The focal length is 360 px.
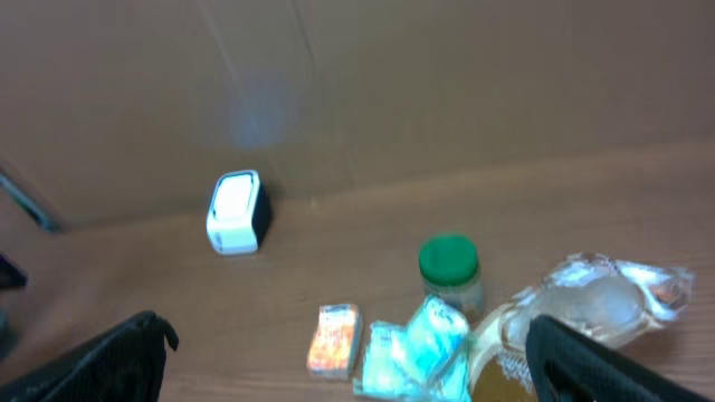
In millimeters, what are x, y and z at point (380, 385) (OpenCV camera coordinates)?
(27, 192, 370)

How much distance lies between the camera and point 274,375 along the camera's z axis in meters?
0.434

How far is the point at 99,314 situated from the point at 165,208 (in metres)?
0.279

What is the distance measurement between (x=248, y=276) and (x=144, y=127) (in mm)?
370

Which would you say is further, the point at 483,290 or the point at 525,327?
the point at 483,290

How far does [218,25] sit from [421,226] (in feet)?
1.466

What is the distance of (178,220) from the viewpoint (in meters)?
0.799

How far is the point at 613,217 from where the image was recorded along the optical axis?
1.596ft

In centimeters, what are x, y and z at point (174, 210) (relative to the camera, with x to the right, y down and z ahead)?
(-41.1, 2.6, 82.8)

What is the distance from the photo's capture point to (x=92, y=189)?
82.4cm

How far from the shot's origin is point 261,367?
448mm

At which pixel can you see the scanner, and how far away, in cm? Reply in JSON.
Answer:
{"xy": [238, 212], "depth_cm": 62.5}

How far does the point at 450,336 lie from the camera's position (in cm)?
35.0

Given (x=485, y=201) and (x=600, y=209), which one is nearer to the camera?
(x=600, y=209)

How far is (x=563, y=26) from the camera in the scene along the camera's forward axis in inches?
19.75

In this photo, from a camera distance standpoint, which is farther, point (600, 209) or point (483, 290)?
point (600, 209)

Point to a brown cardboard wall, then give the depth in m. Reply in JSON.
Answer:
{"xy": [448, 77], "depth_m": 0.565}

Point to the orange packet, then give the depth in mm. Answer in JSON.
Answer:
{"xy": [334, 337], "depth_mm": 423}

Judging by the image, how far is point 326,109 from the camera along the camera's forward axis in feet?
2.054

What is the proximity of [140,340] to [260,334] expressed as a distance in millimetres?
441
